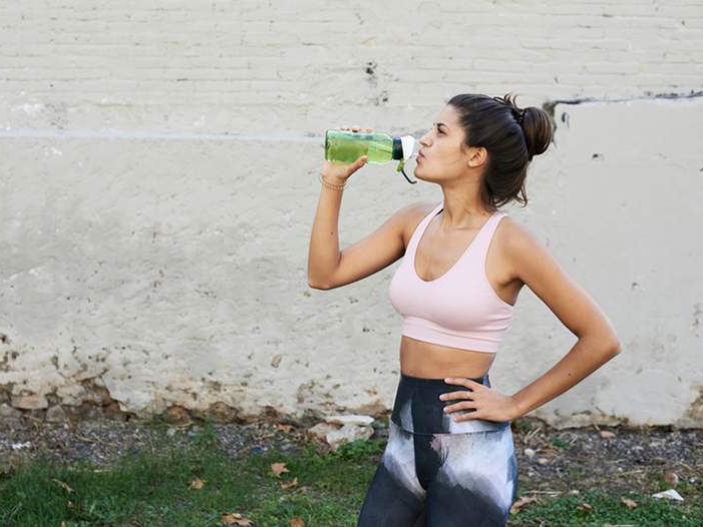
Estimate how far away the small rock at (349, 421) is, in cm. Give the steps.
Endpoints: (324, 418), (374, 421)
True size ≈ 28.2 cm
Size in pixels = √((374 - 324)² + (421 - 418)²) = 50 px
Focal length ≈ 1050 px
Distance = focal length × true size / size in pixels = 1050 × 28.2 / 50 = 592.2 cm
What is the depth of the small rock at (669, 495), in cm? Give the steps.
Endpoints: (651, 495), (683, 497)
True size ≈ 15.7 cm
Size in pixels = √((683 - 651)² + (497 - 495)²) = 32 px
Distance = focal length × true size / size in pixels = 1050 × 15.7 / 32 = 515.2 cm
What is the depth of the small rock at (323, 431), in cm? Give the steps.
Endpoints: (309, 428), (335, 432)
True size ≈ 14.5 cm
Size in pixels = √((335 - 309)² + (432 - 428)²) = 26 px
Distance = focal length × true size / size in pixels = 1050 × 14.5 / 26 = 585.6 cm
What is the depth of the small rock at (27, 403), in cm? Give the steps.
Endpoints: (11, 402), (48, 402)
True size ≈ 21.2 cm
Size in pixels = 48 - 11 = 37 px
Distance = focal length × true size / size in pixels = 1050 × 21.2 / 37 = 601.6 cm
